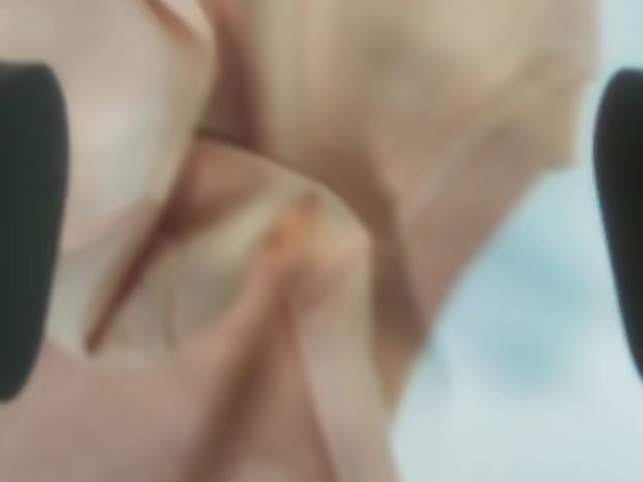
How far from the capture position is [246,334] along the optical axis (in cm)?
22.7

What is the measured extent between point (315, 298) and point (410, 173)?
0.142 ft

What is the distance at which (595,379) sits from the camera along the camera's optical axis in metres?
0.22

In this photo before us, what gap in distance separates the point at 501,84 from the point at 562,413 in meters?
0.09

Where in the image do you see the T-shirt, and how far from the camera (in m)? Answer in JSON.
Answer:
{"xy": [251, 336], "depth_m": 0.228}

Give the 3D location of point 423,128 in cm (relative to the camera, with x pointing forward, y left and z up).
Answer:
(21.1, -2.7, 3.0)

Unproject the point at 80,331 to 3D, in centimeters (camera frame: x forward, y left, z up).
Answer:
(23.2, 6.9, -2.5)

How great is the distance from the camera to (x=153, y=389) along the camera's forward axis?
0.23 m

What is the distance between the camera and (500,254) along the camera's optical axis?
0.715ft

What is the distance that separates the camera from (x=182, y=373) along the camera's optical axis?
0.760 feet

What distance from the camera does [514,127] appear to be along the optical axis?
0.691 feet

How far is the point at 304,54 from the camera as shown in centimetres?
21.1

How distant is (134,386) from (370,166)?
0.307ft

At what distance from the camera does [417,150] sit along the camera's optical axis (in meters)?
0.21
